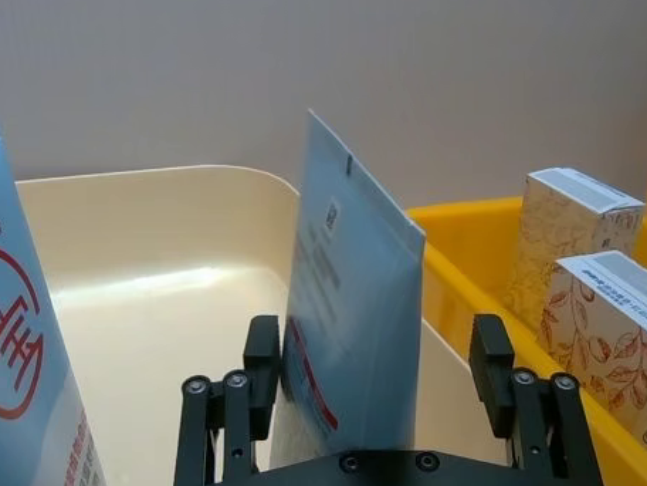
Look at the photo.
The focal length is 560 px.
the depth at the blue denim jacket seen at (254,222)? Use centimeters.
I can't spot any blue denim jacket.
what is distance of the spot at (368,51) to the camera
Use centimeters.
38.4 cm or so.
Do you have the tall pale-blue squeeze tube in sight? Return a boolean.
True
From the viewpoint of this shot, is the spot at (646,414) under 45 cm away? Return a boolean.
True
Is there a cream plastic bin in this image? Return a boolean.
True
